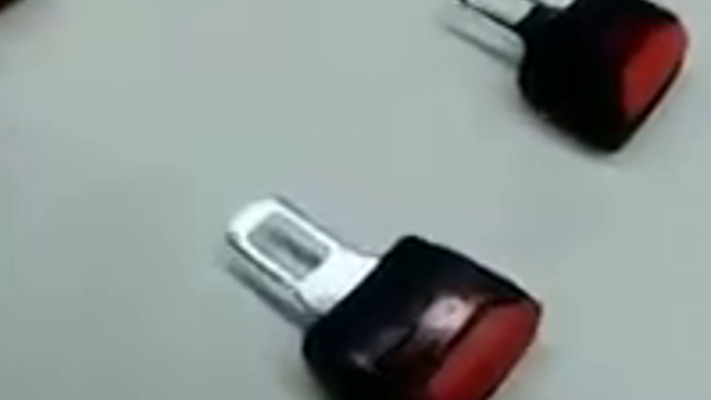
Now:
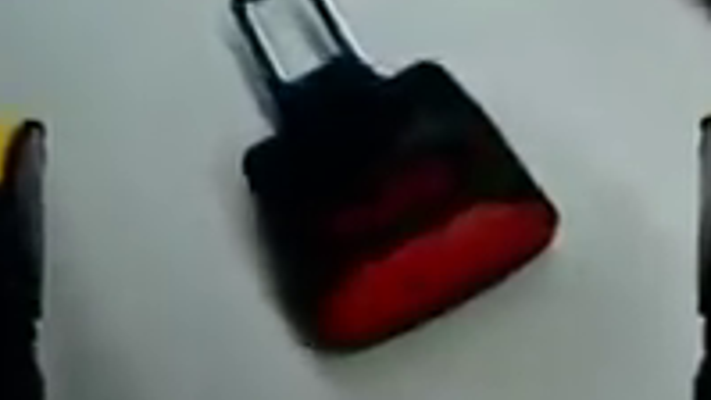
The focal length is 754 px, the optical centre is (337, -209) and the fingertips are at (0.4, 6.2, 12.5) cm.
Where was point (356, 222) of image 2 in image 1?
[404, 355]
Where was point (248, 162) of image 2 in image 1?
[305, 347]
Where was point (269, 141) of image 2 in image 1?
[314, 326]
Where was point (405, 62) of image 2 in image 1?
[389, 243]
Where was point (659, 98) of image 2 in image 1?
[565, 219]
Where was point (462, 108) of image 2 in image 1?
[446, 257]
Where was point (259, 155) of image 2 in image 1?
[313, 337]
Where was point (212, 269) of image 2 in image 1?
out of view
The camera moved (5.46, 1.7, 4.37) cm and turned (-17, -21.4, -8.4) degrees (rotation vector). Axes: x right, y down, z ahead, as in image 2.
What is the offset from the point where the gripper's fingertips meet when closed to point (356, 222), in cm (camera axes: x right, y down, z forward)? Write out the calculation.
Match in image 1: (404, 355)
Lens distortion: significant, but it mostly cancels in the depth
Corrected for the turn = (404, 355) rotated by (17, 21.4, 8.4) degrees = (611, 114)
Parallax in x = 611 - 356 = 255 px
Pixels from centre = 611 - 337 = 274 px
Depth = (focal length × move right - pixels from centre × move ahead) / parallax = (754 × 5.46 - 274 × 4.37) / 255 = (4116.84 - 1197.38) / 255 = 2919.46 / 255 = 11.4 cm
Right of the camera ≈ 0.3 cm
Down from the camera ≈ 7.3 cm
From the fingertips = (right, down, depth) - fingertips = (0.3, 7.3, 11.4) - (0.4, 6.2, 12.5) = (-0.1, 1.1, -1.1) cm
Between the fingers? maybe
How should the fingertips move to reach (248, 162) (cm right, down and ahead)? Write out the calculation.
Match in image 1: (305, 347)
Lens distortion: too large to triangulate
Estimated depth ≈ 13.2 cm
Right of the camera ≈ -1.7 cm
Down from the camera ≈ 7.2 cm
From the fingertips = (right, down, depth) - fingertips = (-1.7, 7.2, 13.2) - (0.4, 6.2, 12.5) = (-2.1, 1.0, 0.7) cm
Between the fingers? maybe
